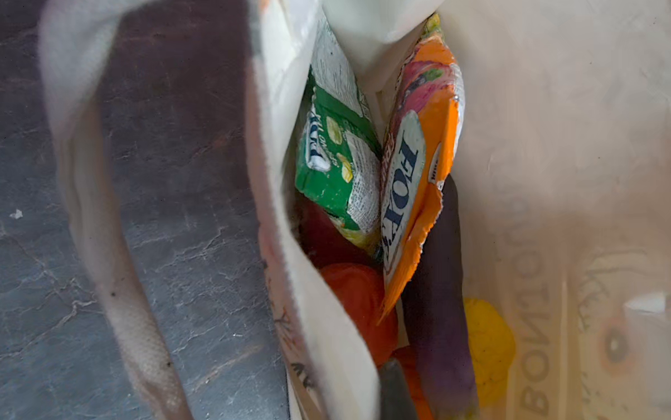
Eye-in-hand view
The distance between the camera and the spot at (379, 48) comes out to eight inches.
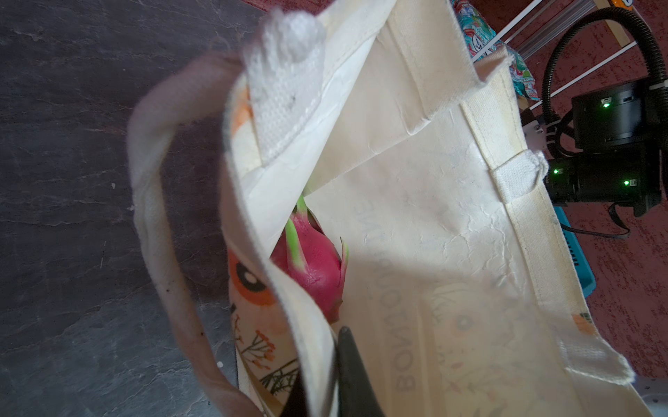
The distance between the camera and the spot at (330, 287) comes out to nine inches.
